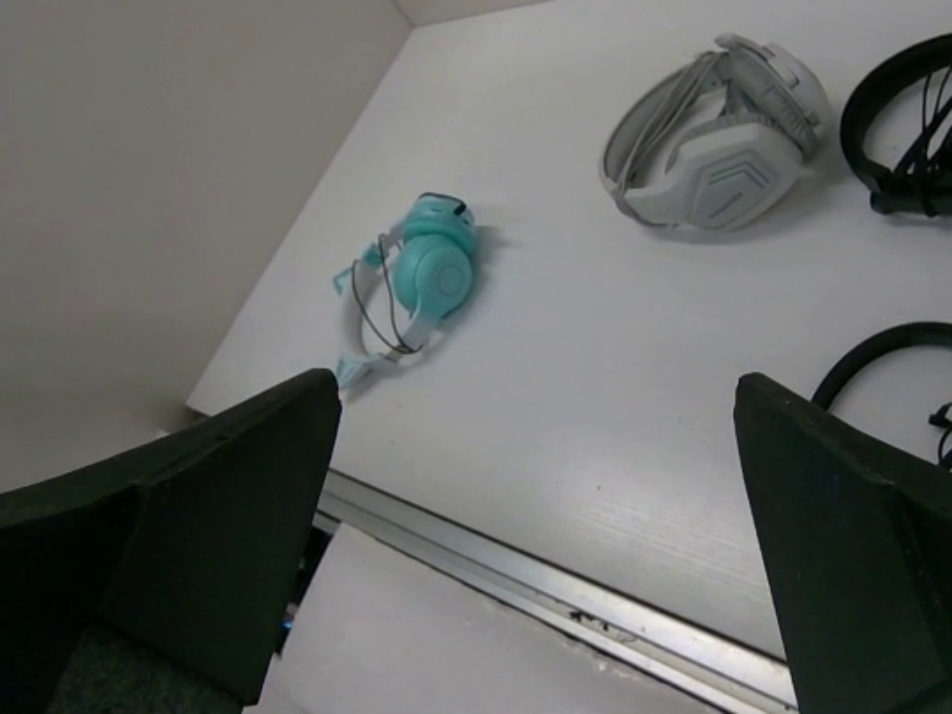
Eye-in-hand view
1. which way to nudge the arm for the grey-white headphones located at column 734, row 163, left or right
My answer: right.
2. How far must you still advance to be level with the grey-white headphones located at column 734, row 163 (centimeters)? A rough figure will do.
36 cm along the approach axis.
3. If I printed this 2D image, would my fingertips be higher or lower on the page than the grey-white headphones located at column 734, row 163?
In the 2D image, the fingertips appear lower than the grey-white headphones located at column 734, row 163.
